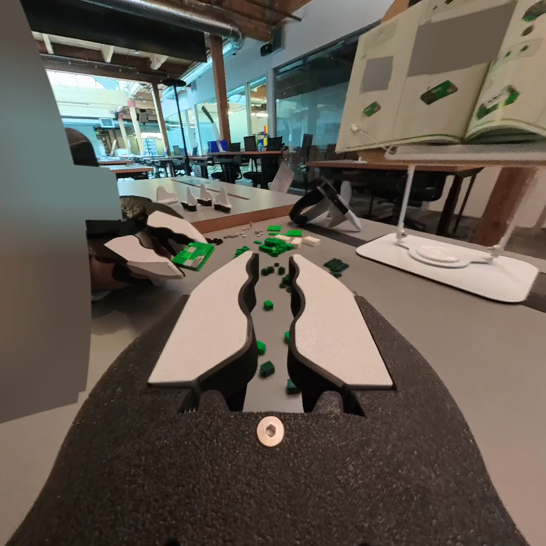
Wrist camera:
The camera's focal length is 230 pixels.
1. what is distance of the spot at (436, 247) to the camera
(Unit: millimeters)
408mm
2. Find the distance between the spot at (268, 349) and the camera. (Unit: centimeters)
22.2cm
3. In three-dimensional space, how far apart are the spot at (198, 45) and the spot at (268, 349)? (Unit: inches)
238.8in
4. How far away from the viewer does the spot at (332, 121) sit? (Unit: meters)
4.374m
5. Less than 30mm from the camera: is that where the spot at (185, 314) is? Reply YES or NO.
NO
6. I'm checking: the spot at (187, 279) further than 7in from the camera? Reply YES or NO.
YES
